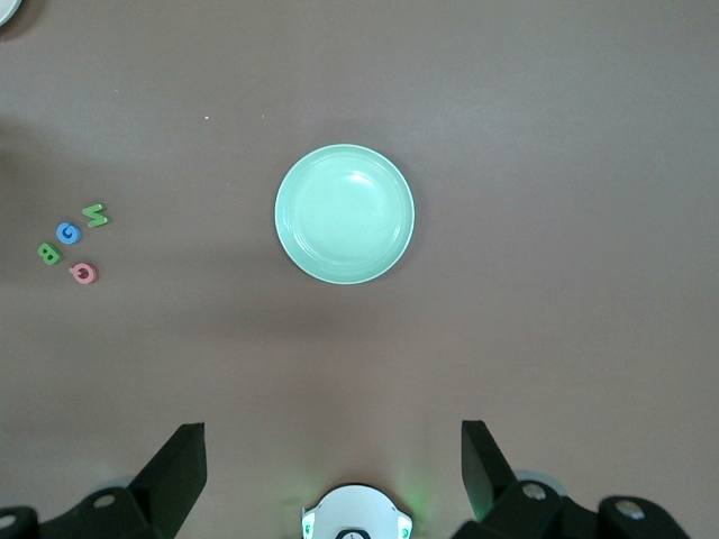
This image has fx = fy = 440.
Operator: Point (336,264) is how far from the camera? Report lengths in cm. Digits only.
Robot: 65
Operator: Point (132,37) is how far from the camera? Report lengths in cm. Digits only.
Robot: 60
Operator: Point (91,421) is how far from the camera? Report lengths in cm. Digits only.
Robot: 73
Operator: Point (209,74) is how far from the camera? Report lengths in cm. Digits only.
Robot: 61
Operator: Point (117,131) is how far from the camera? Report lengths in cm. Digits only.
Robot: 63
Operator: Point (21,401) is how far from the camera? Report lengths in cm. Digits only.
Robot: 73
